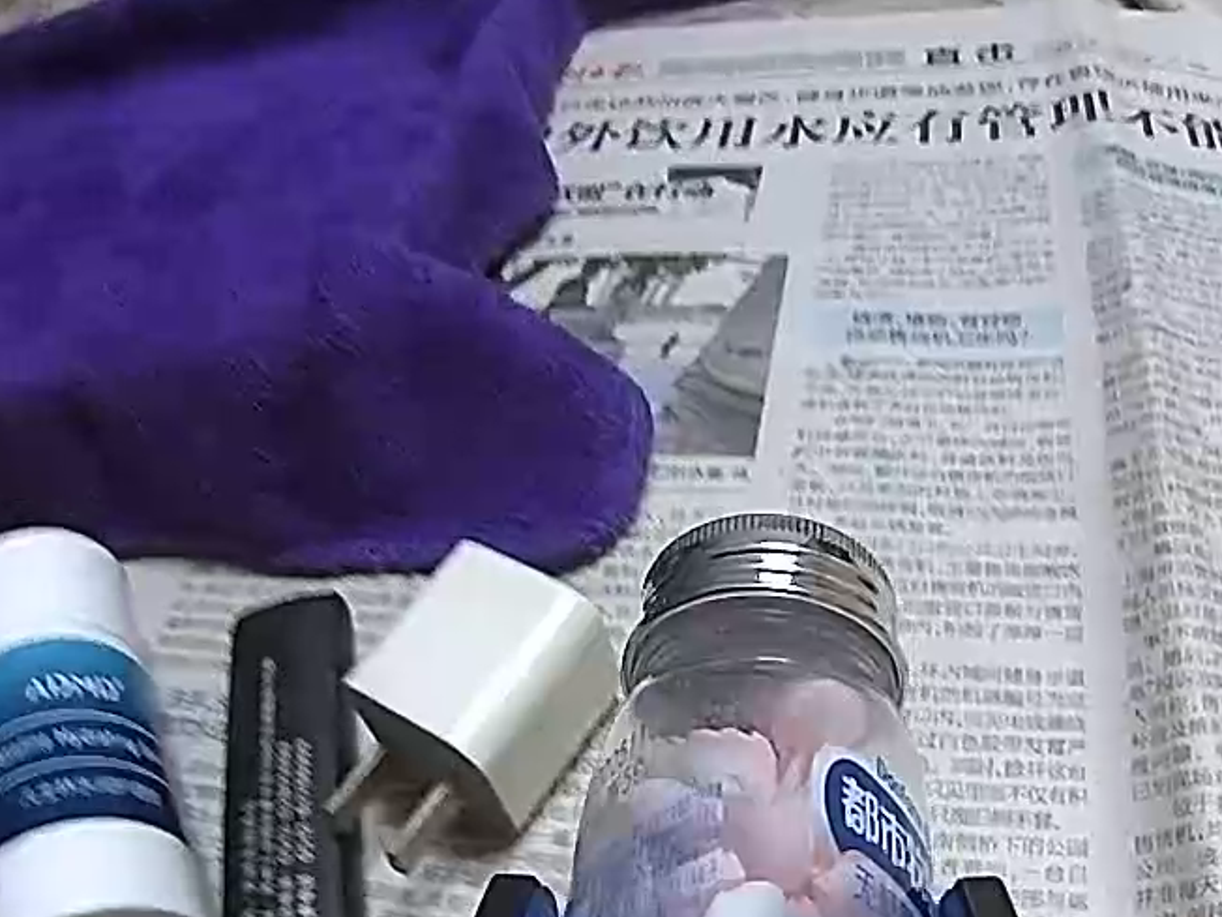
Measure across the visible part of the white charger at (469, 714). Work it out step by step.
Actual size ≈ 3.1 cm
Opposite edges: (383, 643), (553, 784)
Apparent size = sqrt((553 - 383)^2 + (784 - 643)^2) = 221 px
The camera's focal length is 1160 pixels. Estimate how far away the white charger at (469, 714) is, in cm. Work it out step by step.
Distance = focal length * actual size / apparent size = 1160 * 3.1 / 221 = 16.3 cm
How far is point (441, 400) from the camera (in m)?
0.188
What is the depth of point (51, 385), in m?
0.184
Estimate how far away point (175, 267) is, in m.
0.255
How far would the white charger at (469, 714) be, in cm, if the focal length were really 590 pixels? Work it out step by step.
Distance = focal length * actual size / apparent size = 590 * 3.1 / 221 = 8.3 cm
